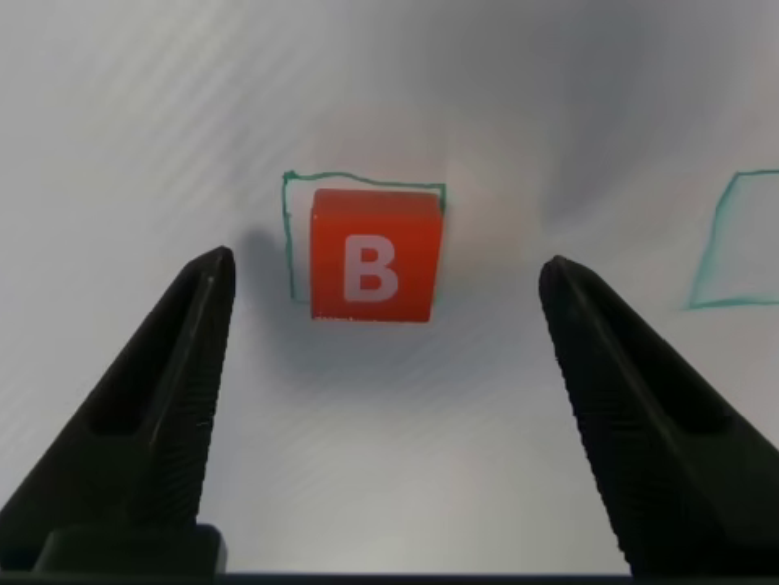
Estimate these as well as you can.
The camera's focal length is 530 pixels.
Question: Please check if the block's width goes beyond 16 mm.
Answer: yes

